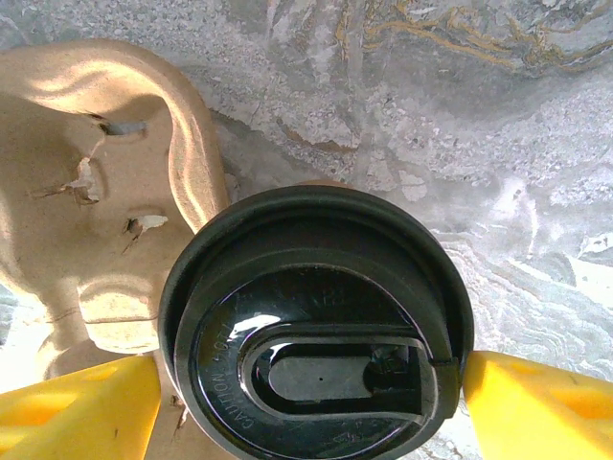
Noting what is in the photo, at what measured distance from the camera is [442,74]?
0.165 meters

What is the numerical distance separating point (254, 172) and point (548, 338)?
18.3 cm

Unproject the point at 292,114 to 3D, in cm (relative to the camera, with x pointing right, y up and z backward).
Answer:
(-0.7, 5.4, -17.5)

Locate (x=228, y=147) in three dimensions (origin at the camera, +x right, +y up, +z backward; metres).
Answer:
(-0.038, 0.040, -0.181)

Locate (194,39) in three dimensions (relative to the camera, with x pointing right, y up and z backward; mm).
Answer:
(-51, 86, -167)

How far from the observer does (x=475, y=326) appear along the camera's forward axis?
0.671 feet

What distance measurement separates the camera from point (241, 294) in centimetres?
8.8

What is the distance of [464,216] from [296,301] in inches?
5.05

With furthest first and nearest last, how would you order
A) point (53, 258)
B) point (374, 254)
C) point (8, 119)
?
point (53, 258) > point (8, 119) > point (374, 254)

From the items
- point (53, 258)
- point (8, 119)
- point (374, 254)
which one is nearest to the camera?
point (374, 254)

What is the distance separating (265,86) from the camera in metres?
0.171

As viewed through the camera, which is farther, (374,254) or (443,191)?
(443,191)

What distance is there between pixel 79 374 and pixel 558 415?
0.093 m

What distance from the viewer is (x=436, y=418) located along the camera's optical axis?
0.091m

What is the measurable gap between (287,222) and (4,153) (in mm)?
130

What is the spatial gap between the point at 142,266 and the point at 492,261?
0.555 feet

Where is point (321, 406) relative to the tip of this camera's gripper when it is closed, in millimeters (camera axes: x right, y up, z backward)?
(2, -10, -2)

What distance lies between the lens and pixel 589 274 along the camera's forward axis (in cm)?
19.1

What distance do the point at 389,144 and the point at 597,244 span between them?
11.7 cm

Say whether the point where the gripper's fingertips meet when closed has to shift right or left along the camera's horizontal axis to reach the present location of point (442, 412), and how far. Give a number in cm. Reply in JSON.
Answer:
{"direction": "right", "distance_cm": 3.2}

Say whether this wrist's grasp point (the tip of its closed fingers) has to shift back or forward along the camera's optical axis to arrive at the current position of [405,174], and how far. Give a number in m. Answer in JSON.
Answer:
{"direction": "forward", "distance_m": 0.087}

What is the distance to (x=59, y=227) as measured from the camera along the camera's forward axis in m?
0.170

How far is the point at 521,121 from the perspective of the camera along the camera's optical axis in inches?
6.67

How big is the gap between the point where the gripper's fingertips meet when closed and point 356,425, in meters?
0.020

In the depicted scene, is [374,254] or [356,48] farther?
[356,48]

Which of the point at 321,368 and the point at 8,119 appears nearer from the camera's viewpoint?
the point at 321,368

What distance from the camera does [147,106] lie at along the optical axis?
160 millimetres
